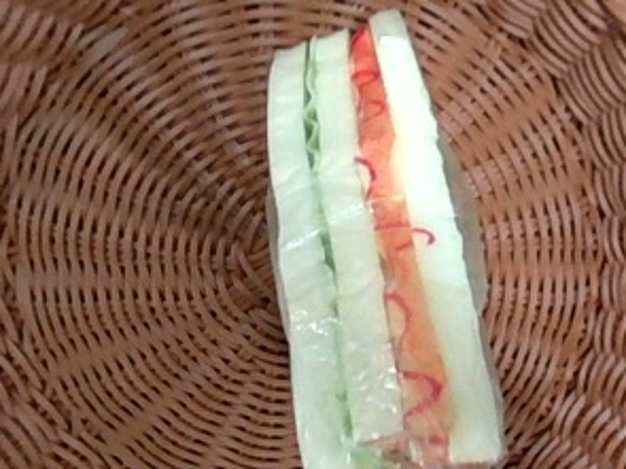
Input: Distance to pixel [495, 351] exceeds distance to pixel [385, 368] by how much?
Output: 9.8 centimeters
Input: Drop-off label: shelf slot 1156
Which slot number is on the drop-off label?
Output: Slot 1156
Input: Not the pixel distance, the real one: how far is the basket at [37, 196] from pixel [476, 361]?
Output: 18.5 centimeters
Input: Which is further into the scene, pixel [145, 340] or the wrapped sandwich at [372, 283]?
Output: pixel [145, 340]
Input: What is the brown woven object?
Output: It is a wicker-style basket.
Input: Could you estimate how far the basket at [37, 196] is from the camera?
Output: 31.4 centimeters
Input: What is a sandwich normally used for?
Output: Eating as a light meal
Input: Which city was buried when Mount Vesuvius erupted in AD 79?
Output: Pompeii was buried by the eruption.
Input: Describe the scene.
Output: A sandwich in clear wrapping lies in a brown woven basket. It has pale outer layers, with a wavy green layer and an orange-red layer showing between them. Thin red squiggles run along the orange-red part.
